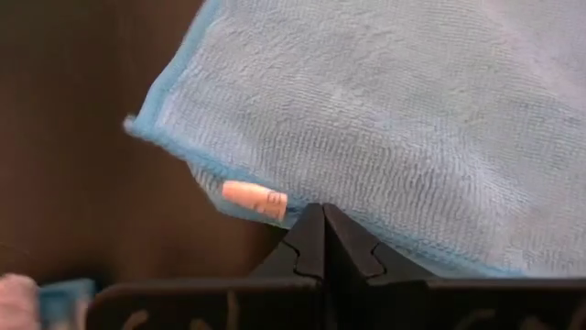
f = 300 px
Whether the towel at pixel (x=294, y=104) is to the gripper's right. Nope.
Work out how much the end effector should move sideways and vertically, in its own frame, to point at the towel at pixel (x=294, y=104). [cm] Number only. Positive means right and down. [-1.1, -3.9]
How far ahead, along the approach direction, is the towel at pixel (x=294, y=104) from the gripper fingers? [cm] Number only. 1.7
